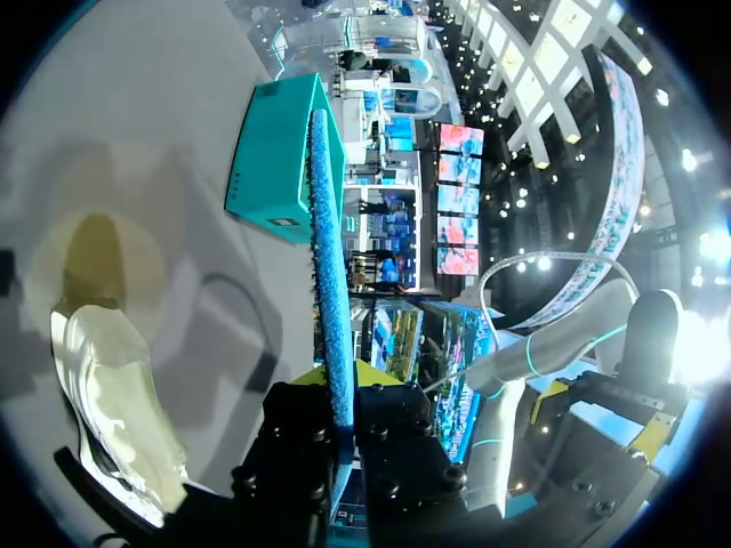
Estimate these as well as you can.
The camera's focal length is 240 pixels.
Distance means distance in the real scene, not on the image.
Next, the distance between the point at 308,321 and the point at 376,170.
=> about 5.924 meters
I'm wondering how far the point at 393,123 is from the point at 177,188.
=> about 6.886 meters
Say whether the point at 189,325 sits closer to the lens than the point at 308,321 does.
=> yep
